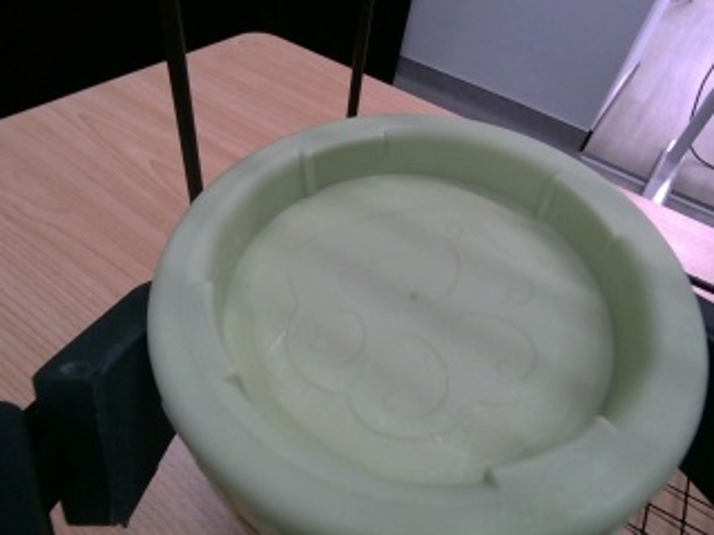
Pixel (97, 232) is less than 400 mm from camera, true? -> yes
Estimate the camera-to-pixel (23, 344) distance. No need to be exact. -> 207 mm
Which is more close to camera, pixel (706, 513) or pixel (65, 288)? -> pixel (706, 513)
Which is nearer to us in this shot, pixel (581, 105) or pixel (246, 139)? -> pixel (246, 139)
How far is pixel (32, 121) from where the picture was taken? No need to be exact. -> 322 mm
